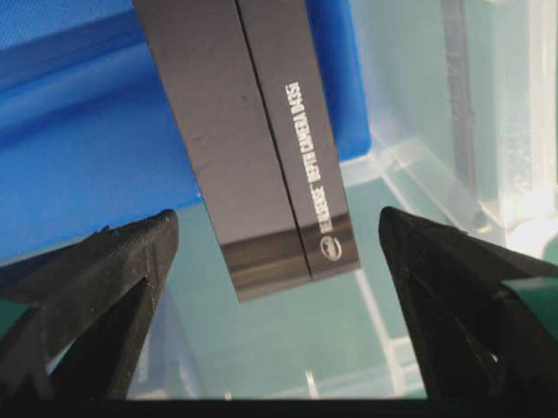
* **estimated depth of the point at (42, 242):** 12.0 inches
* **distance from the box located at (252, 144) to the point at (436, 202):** 3.4 inches
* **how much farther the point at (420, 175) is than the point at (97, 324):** 4.5 inches
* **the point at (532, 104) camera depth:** 6.3 inches
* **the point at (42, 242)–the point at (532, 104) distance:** 9.7 inches
